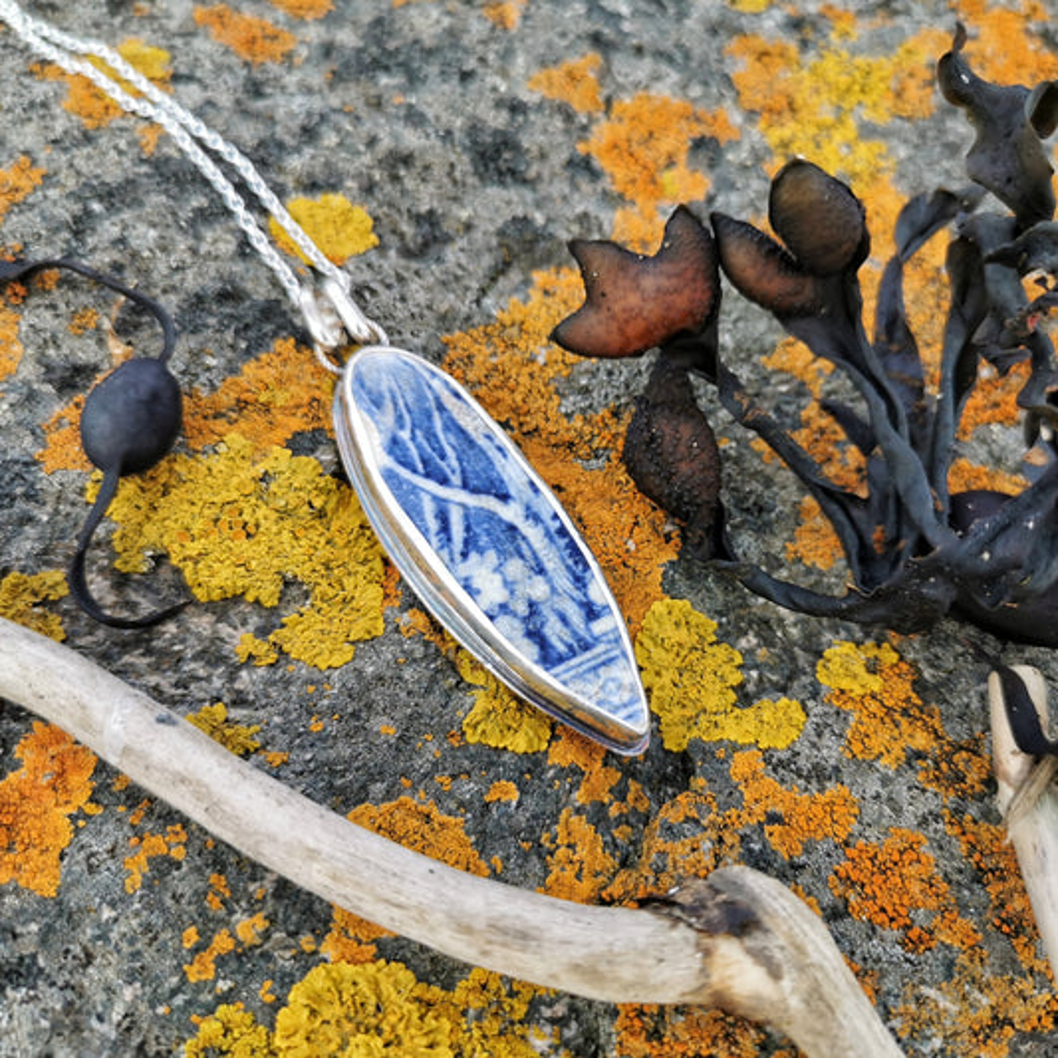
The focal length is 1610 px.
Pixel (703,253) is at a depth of 12.3 cm.
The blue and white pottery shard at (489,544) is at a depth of 12.8 cm.
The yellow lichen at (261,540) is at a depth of 13.1 cm.
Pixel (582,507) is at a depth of 13.7 cm.
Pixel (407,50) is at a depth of 16.4 cm.
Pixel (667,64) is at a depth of 16.6 cm.
